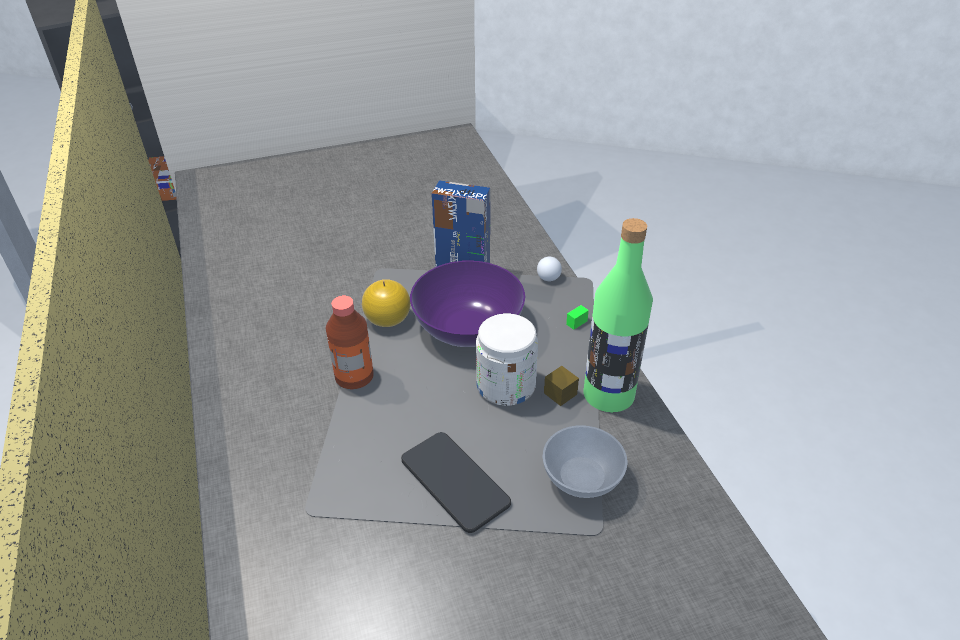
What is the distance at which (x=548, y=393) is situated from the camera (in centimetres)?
113.8

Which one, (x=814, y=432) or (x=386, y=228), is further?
(x=814, y=432)

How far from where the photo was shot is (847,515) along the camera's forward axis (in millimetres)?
2056

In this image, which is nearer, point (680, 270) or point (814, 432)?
point (814, 432)

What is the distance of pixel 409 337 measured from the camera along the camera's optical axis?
1.241m

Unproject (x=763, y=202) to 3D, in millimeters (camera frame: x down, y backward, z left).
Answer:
(-484, -3185, -1169)

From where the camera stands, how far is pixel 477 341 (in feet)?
3.598

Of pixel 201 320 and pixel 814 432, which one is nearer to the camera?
pixel 201 320

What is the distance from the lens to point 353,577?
928 millimetres

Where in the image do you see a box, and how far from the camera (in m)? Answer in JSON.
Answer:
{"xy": [461, 222], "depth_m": 1.245}

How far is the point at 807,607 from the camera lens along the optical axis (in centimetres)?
186.3

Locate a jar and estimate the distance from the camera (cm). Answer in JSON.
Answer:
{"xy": [506, 359], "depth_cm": 106.6}

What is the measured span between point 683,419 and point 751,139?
5.284ft

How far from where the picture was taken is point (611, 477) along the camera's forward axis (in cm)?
101.9

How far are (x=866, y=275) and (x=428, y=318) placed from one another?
7.142 ft

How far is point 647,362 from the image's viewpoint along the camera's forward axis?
8.173 feet

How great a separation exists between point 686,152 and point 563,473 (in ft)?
9.007

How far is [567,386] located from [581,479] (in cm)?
14.4

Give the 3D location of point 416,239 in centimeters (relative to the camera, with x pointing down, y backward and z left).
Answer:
(-15.1, -144.4, 11.9)
